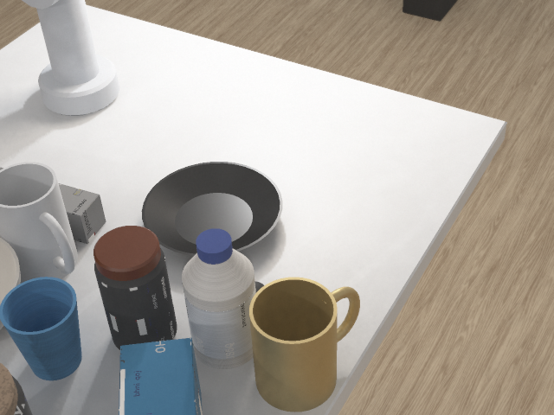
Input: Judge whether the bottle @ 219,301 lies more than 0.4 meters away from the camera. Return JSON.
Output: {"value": true}
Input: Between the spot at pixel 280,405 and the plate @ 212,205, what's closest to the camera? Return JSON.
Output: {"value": "spot at pixel 280,405"}
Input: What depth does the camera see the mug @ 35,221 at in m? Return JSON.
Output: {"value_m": 0.833}
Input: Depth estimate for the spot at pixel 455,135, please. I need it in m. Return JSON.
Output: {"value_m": 1.042}
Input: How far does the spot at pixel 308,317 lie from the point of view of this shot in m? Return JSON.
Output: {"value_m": 0.781}
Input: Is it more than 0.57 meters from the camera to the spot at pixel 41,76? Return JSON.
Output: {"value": true}
